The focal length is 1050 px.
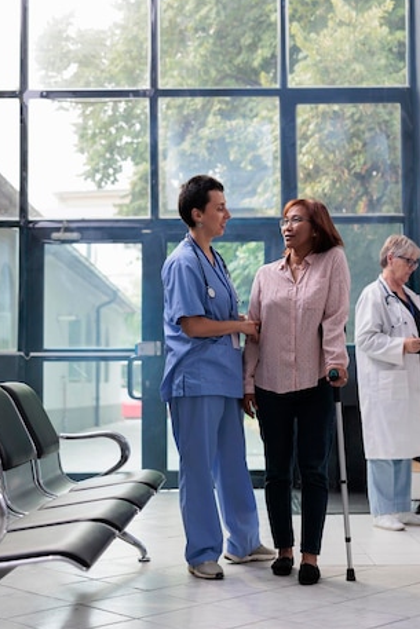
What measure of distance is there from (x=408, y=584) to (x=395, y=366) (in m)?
1.50

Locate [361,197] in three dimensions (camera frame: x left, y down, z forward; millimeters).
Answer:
(-1007, -778, 7003)

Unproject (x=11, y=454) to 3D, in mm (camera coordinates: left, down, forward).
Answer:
(638, 452, 3399)

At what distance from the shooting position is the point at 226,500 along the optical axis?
3981mm

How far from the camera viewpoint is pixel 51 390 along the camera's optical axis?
696 cm

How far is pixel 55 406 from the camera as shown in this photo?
22.8ft

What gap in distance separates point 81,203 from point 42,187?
0.93ft

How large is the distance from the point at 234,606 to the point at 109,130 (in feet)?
14.3

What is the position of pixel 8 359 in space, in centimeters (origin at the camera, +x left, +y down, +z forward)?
(132, 30, 693)

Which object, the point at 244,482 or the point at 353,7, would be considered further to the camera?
the point at 353,7

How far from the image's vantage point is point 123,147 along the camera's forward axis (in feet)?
23.1

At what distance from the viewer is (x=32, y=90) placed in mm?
7062

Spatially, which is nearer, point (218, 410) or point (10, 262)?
point (218, 410)

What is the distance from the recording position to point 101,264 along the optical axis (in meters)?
7.02

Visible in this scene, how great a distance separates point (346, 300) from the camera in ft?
12.5

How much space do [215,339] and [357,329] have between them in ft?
4.89

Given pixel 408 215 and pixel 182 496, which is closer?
pixel 182 496

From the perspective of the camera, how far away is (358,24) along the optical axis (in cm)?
707

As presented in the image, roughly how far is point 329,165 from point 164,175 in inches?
43.4

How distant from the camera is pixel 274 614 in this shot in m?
3.24

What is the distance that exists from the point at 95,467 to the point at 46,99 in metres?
2.46
